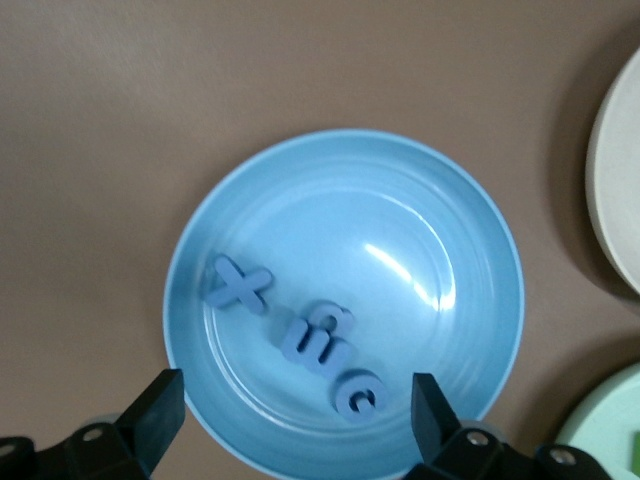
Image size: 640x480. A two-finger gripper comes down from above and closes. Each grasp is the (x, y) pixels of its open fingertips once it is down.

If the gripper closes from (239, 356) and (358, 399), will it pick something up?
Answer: No

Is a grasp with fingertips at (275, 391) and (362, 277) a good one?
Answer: Yes

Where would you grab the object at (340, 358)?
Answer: [[269, 312], [360, 368]]

